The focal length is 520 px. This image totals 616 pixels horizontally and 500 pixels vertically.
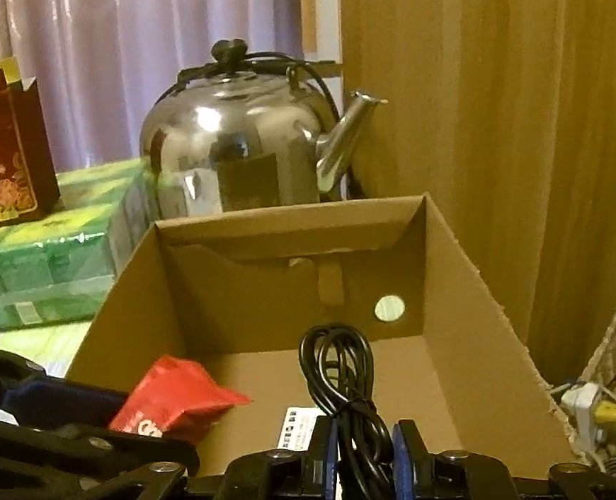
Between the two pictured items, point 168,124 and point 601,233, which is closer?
point 168,124

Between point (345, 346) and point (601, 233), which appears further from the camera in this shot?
point (601, 233)

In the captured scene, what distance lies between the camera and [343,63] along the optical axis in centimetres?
63.0

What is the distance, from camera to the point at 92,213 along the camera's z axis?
1.724 feet

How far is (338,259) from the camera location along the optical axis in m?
0.406

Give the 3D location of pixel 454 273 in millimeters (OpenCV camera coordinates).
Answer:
(93, 14, 329)

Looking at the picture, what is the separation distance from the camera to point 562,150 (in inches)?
27.43

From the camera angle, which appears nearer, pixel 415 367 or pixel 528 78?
pixel 415 367

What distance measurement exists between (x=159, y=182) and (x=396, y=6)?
35.2cm

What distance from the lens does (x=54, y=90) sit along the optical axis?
4.495 feet

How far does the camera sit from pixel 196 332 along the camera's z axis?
1.435ft

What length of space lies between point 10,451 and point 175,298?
1.062 feet

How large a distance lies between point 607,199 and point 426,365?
53.0 cm

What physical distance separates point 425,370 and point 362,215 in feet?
0.436

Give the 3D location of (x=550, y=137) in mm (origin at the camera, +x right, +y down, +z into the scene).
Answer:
(340, -167, 687)

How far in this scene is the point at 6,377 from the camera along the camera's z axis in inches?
6.00

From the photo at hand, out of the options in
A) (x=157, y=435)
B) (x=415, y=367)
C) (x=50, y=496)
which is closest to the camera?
(x=50, y=496)

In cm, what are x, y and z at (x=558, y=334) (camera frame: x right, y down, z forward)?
(44.0, 14.5, 85.2)

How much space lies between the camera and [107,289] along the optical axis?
0.498m

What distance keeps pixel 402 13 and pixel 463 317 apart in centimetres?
44.6

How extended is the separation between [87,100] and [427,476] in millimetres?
1543

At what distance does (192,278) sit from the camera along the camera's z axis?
41.3cm

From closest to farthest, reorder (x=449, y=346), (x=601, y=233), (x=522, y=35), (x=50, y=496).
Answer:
(x=50, y=496) < (x=449, y=346) < (x=522, y=35) < (x=601, y=233)
